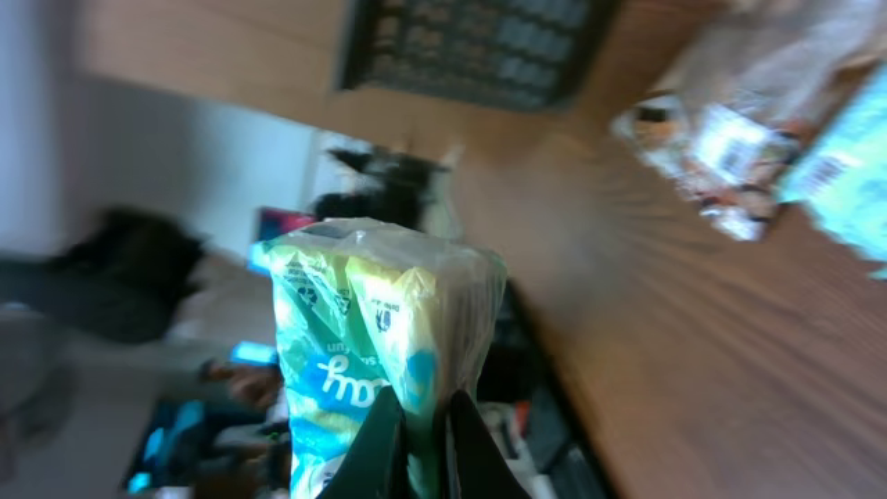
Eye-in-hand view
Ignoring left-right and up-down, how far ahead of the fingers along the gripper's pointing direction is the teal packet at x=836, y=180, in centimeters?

~16.0cm

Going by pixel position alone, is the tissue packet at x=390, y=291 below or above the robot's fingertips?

above

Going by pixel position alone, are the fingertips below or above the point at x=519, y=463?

above

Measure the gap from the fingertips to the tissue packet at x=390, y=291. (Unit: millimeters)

~31mm

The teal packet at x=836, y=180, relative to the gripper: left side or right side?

right

